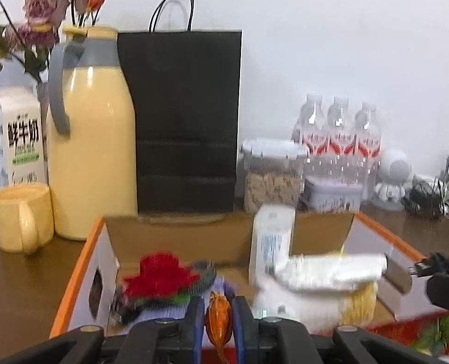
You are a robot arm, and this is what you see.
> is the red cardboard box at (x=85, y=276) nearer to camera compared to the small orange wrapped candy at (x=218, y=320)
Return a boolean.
false
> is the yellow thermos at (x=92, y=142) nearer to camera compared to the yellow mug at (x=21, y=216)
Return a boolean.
false
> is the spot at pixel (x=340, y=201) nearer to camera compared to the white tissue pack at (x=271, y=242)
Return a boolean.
false
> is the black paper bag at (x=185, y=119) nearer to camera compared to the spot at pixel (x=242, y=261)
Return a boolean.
false
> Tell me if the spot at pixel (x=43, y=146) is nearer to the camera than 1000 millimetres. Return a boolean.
true
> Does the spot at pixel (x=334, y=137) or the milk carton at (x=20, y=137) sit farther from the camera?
The spot at pixel (x=334, y=137) is more distant.
